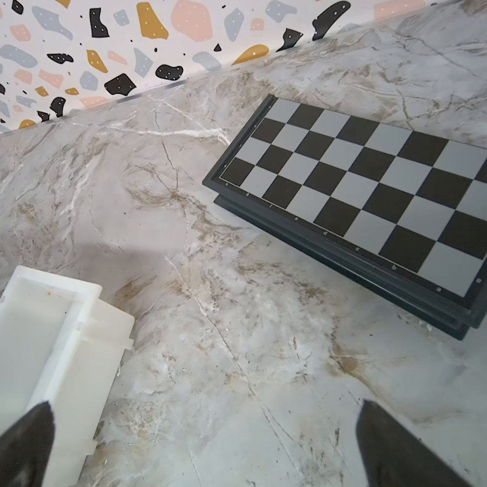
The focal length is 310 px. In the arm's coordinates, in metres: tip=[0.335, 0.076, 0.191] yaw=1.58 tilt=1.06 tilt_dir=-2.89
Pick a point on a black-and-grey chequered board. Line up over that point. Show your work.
Black-and-grey chequered board: pixel (416, 196)
Where the gripper would land: (297, 437)
Error right in the picture ≈ 0.117 m
Error up in the picture ≈ 0.150 m
Picture right, in the arm's axes = (cos(yaw), sin(yaw)) = (cos(1.58), sin(1.58)) = (-0.009, 1.000)
Picture up, in the arm's axes = (-sin(yaw), cos(yaw)) = (-1.000, -0.009)
Move = error right · picture right + error up · picture up = 0.117 · (-0.009, 1.000) + 0.150 · (-1.000, -0.009) = (-0.151, 0.116) m
New position = tip + move = (0.335, 0.076) + (-0.151, 0.116) = (0.184, 0.192) m
Distance to move = √((-0.151)² + 0.116²) = 0.190 m
Lined up before moving (within 0.02 m)? 0.190 ≥ 0.02, so no
